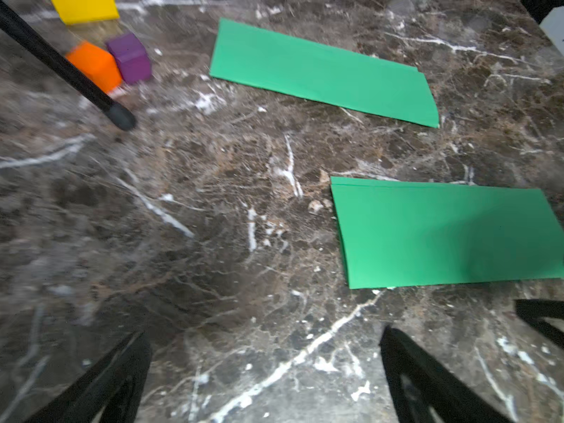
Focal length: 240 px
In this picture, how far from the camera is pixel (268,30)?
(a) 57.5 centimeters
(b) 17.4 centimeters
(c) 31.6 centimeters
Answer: (c)
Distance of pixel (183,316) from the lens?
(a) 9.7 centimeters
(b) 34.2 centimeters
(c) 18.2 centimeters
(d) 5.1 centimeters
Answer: (c)
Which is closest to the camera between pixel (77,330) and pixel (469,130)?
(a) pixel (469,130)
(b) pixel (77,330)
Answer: (b)
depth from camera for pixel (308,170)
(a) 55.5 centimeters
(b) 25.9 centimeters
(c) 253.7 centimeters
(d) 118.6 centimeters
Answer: (b)
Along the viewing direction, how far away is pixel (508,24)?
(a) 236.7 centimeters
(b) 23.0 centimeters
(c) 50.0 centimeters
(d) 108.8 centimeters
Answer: (c)
